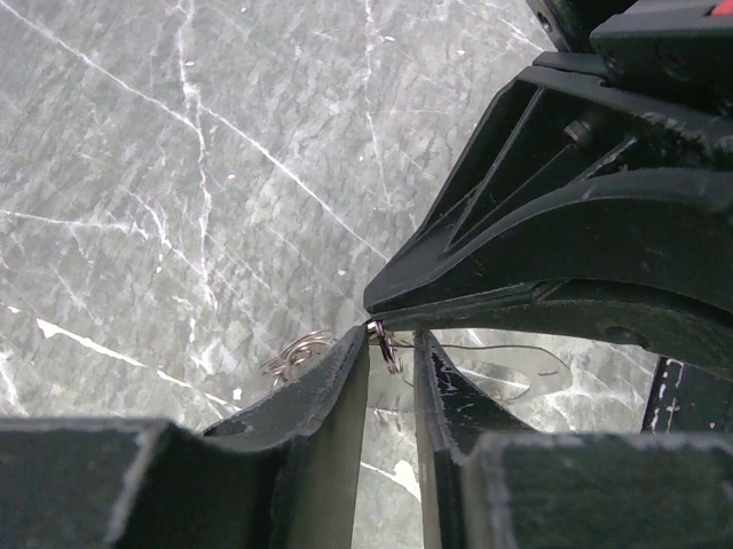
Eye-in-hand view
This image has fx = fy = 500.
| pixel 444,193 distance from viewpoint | 143 millimeters |
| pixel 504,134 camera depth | 135 millimeters |
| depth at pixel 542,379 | 313 millimeters |
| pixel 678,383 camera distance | 295 millimeters |
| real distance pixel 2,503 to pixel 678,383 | 347 millimeters |
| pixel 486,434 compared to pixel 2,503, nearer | pixel 2,503 |
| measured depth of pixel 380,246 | 369 millimeters |
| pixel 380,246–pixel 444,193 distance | 226 millimeters |
